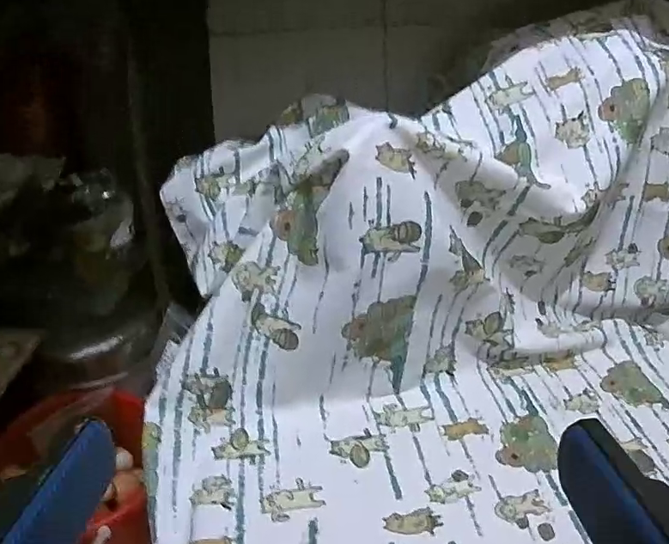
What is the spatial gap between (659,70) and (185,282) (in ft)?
2.10

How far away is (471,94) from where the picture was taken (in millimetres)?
533

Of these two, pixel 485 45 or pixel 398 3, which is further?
pixel 398 3

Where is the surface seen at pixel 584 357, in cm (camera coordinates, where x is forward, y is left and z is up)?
(55.2, -28.6, -9.9)

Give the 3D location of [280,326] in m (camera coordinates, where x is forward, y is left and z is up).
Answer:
(0.469, 0.048, -0.048)

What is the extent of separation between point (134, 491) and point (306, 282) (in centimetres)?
39.0

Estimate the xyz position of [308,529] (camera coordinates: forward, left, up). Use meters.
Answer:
(0.375, 0.020, -0.199)

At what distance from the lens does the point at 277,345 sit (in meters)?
0.47

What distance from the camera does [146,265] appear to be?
2.173 feet

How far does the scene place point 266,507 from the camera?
0.39 metres

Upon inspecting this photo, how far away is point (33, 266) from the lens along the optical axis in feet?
1.89

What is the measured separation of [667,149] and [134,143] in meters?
0.63

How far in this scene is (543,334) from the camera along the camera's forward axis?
53.3 centimetres

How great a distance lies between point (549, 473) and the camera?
16.13 inches

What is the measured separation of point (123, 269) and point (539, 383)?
48.9 centimetres

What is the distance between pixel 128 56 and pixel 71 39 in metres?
0.16

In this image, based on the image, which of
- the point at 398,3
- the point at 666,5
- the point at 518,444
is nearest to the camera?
the point at 518,444

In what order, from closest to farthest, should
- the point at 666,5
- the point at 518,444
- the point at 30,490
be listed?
the point at 30,490, the point at 518,444, the point at 666,5

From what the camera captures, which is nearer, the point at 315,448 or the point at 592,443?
the point at 592,443

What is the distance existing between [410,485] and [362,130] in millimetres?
294

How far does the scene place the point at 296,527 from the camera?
378 mm

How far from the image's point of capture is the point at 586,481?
93mm

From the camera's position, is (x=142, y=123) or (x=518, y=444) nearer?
(x=518, y=444)
